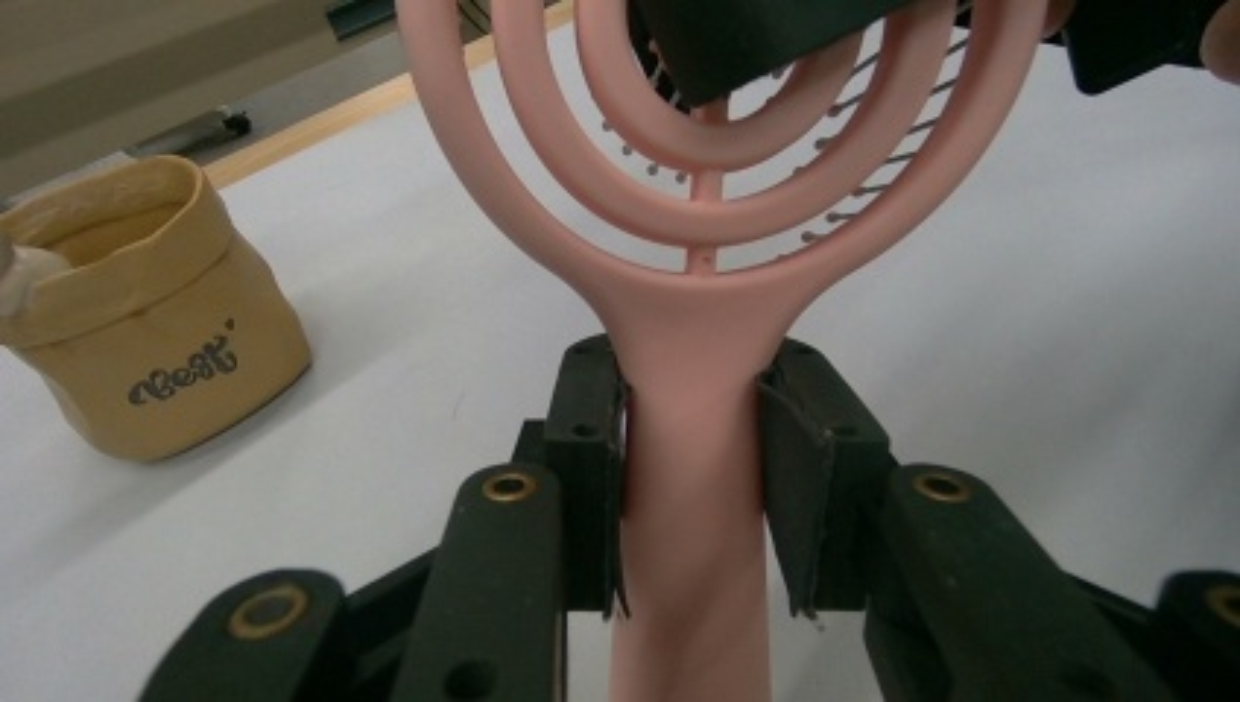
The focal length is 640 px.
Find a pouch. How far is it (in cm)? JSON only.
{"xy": [150, 326], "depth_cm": 19.8}
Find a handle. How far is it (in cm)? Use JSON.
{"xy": [694, 484], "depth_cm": 8.8}
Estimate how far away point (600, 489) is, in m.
0.075
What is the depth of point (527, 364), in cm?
23.8
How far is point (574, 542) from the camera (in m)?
0.076
